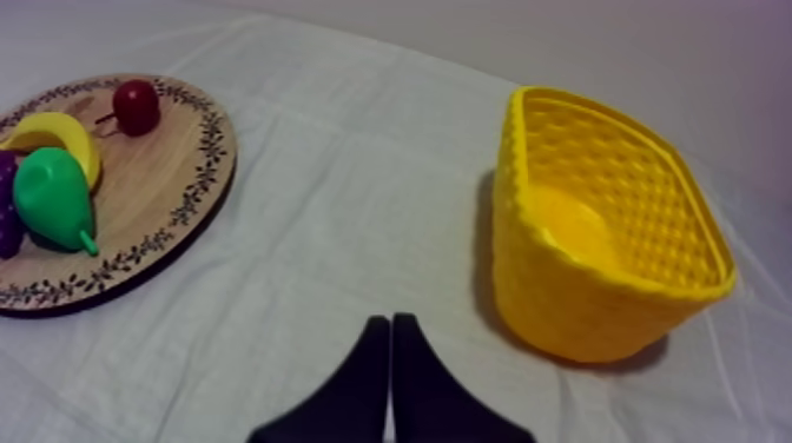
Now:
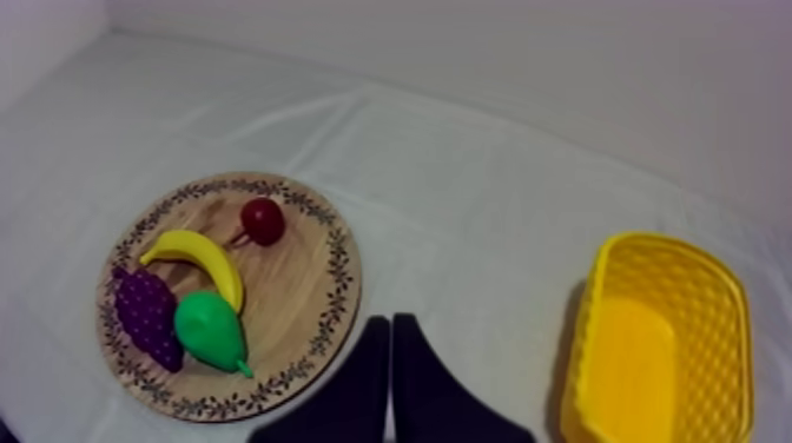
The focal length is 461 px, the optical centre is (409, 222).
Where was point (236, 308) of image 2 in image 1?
[89, 181]
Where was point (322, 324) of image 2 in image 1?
[187, 196]
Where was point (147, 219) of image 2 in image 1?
[10, 117]
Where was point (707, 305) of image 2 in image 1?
[637, 181]
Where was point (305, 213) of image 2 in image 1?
[179, 102]
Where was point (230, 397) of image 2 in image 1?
[67, 279]
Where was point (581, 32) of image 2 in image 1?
out of view
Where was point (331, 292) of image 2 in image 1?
[201, 166]
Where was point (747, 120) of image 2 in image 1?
[646, 33]
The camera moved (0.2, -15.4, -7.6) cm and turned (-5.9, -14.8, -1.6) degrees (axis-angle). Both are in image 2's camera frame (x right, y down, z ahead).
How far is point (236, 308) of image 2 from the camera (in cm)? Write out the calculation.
Same point in image 1: (89, 181)
Lens distortion: too large to triangulate
Estimated depth ≈ 41.3 cm
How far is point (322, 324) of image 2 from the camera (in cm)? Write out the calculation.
Same point in image 1: (187, 196)
Lens distortion: too large to triangulate
Estimated depth ≈ 42.4 cm
